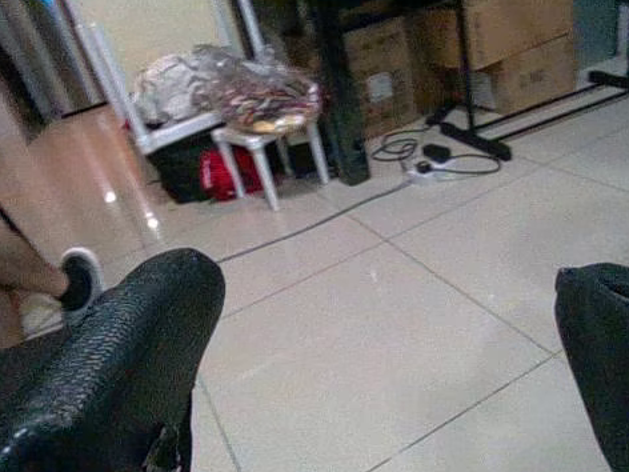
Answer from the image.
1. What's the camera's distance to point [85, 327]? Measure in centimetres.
7.0
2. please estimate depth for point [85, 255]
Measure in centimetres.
117.7
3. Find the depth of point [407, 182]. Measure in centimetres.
158.7
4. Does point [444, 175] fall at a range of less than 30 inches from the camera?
no
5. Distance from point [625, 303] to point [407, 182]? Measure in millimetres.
1536
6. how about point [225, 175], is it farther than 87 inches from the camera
no
